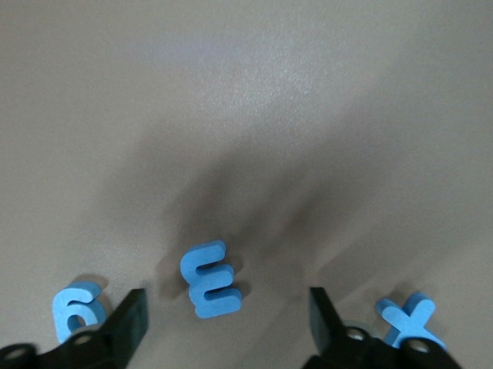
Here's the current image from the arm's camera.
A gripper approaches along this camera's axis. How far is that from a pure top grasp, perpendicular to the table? Around 10°.
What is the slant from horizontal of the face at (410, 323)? Around 5°.
